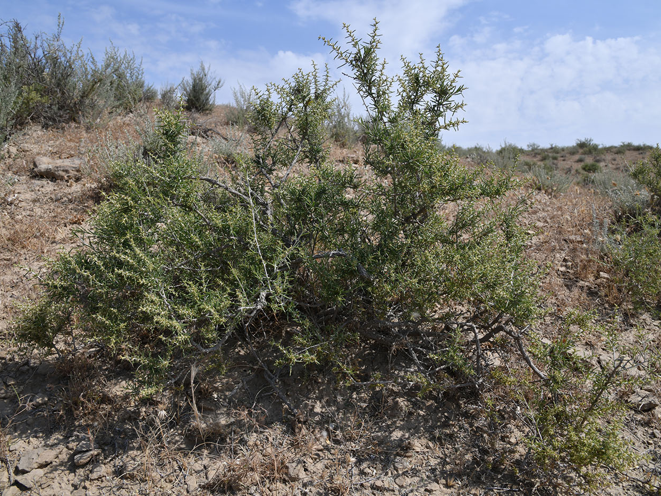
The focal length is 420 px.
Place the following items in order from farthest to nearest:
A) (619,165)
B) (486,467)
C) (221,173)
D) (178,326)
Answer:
1. (619,165)
2. (221,173)
3. (486,467)
4. (178,326)

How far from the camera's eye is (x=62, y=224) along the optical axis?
442 cm

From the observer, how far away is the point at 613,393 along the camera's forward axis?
3.31 m

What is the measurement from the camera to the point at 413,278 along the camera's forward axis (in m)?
2.69

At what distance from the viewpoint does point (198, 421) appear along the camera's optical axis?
2.69 meters

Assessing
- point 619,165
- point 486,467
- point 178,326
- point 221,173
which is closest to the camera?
point 178,326

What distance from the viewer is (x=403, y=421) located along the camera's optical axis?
9.63 feet

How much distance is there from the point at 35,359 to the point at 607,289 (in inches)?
204

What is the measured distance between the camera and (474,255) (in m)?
2.61

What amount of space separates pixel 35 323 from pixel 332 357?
2.08 meters

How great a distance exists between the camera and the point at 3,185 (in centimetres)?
488

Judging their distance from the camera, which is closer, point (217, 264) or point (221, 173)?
point (217, 264)

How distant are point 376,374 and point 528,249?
2807mm

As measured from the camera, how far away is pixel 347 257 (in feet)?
8.88

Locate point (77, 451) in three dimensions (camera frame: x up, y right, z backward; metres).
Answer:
(-1.29, -1.61, -2.63)

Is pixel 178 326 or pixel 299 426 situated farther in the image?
pixel 299 426

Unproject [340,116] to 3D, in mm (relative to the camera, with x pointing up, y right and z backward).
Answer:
(2462, 180, -7785)

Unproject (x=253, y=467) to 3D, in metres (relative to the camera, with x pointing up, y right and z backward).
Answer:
(-1.35, -0.48, -2.55)

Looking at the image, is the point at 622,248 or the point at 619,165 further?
the point at 619,165

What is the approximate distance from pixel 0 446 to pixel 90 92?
20.4ft

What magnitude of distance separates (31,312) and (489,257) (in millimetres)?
3178

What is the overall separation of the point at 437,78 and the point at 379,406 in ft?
7.66

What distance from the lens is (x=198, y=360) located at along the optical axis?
2815 mm
